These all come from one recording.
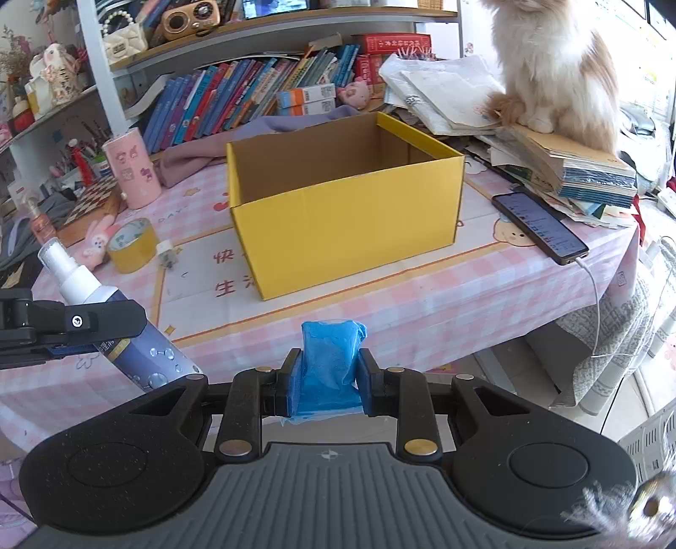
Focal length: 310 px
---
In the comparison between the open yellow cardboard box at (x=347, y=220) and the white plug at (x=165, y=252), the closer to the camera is the open yellow cardboard box.
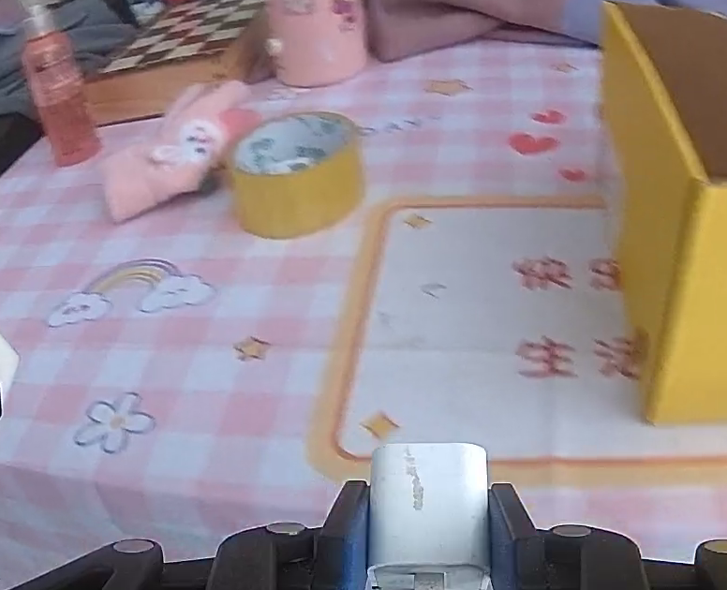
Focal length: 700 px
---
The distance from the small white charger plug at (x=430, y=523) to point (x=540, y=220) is 11.9 inches.
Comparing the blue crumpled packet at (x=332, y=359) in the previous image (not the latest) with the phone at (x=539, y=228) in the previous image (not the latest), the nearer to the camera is the blue crumpled packet.
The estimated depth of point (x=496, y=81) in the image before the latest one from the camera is 24.4 inches.
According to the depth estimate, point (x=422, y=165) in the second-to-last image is 11.0 inches from the camera.
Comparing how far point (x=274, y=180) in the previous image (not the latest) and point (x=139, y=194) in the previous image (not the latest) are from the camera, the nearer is point (x=274, y=180) in the previous image (not the latest).
